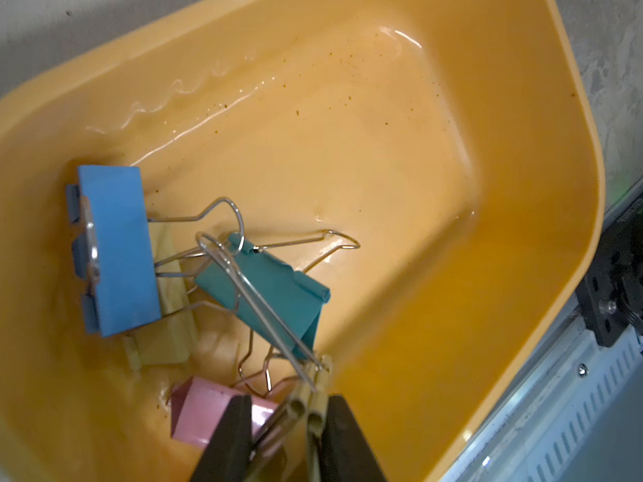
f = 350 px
<question>Estimate depth: pixel 404,412. I need it in inches.</question>
<answer>6.2</answer>
<question>How far away from the viewer does the yellow clip at 307,420 sit? I need it in inches.</question>
<answer>3.2</answer>
<question>How far off is pixel 525,110 from whoever took this picture? I need it in inches.</question>
<answer>7.5</answer>
<question>Depth estimate for pixel 617,215, please. I need it in inches.</question>
<answer>12.7</answer>
<question>how far away is pixel 600,457 from the camera in this shot
I need it in inches.</question>
<answer>12.3</answer>
<question>Of the two, pixel 387,46 and pixel 566,384, which one is farther back?</question>
<answer>pixel 566,384</answer>
<question>what depth is pixel 202,362 at
I need it in inches.</question>
<answer>5.9</answer>
